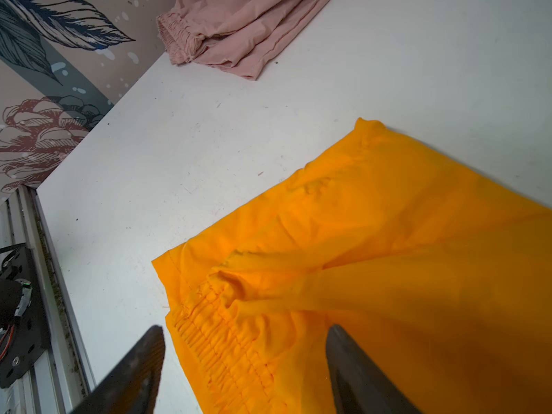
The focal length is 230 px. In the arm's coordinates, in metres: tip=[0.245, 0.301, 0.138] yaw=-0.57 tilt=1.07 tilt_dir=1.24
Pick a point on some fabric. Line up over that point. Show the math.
Fabric: pixel (388, 245)
Spot straight below the gripper: (289, 343)
Offset right in the picture: about 0.076 m
Offset up in the picture: about 0.054 m
Picture right, in the arm's axes = (cos(yaw), sin(yaw)) = (cos(-0.57), sin(-0.57)) = (0.842, -0.540)
Picture up, in the arm's axes = (-sin(yaw), cos(yaw)) = (0.540, 0.842)
Move = offset right * picture right + offset up * picture up = 0.076 * (0.842, -0.540) + 0.054 * (0.540, 0.842) = (0.093, 0.004) m
Goal = tip + move = (0.245, 0.301) + (0.093, 0.004) = (0.338, 0.305) m
Distance to move = sqrt(0.093^2 + 0.004^2) = 0.093 m
Already lined up (within 0.02 m)? 0.093 >= 0.02, so no
